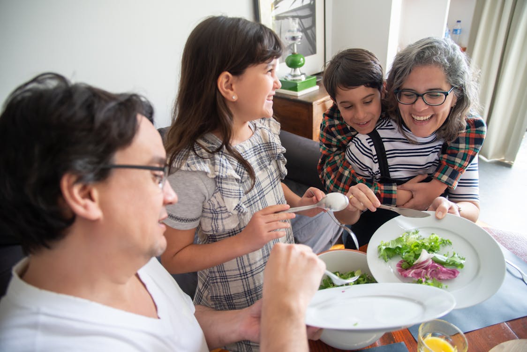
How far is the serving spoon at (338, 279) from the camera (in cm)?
80.3
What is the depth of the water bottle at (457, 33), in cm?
353.7
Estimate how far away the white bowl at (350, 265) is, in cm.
93.3
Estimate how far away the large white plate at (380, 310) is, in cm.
66.5
